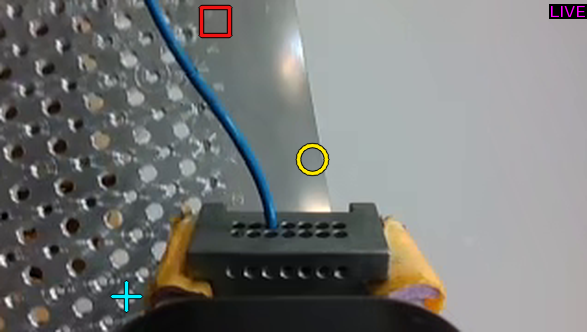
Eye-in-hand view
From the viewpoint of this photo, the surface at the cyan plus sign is 27.2 centimeters away.
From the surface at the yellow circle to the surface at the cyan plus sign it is 11.8 centimeters.
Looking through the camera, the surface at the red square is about 29.3 centimeters away.
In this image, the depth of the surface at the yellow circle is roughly 30.0 centimeters.
